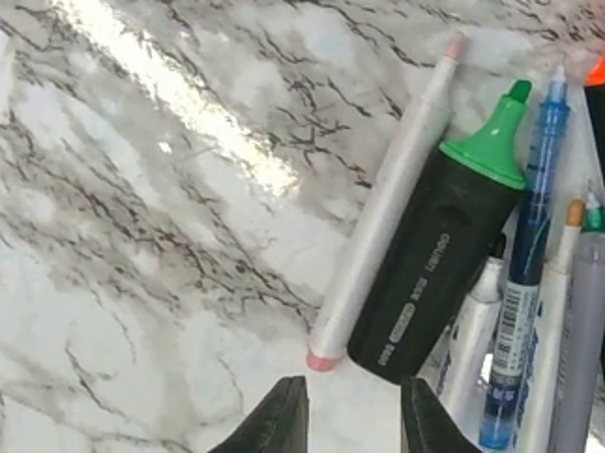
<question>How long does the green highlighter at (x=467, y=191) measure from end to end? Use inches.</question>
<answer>3.9 in</answer>
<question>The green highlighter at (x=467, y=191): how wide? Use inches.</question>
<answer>1.1 in</answer>
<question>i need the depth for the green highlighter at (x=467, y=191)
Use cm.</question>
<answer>20.6 cm</answer>
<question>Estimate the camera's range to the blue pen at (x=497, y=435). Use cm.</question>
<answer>23.5 cm</answer>
